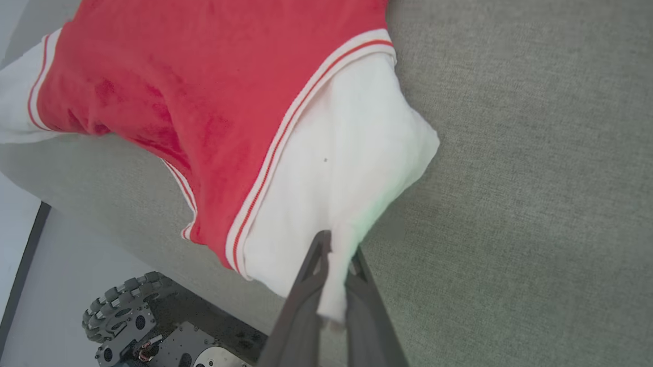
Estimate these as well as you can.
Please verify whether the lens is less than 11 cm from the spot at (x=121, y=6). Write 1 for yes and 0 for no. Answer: 0
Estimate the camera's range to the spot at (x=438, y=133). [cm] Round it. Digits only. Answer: 16
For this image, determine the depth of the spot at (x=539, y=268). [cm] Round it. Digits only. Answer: 14
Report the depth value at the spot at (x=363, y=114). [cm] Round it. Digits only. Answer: 14
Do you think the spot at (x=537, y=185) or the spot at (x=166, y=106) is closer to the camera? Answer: spot at (x=537, y=185)
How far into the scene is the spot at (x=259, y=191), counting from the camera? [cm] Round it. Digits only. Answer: 15
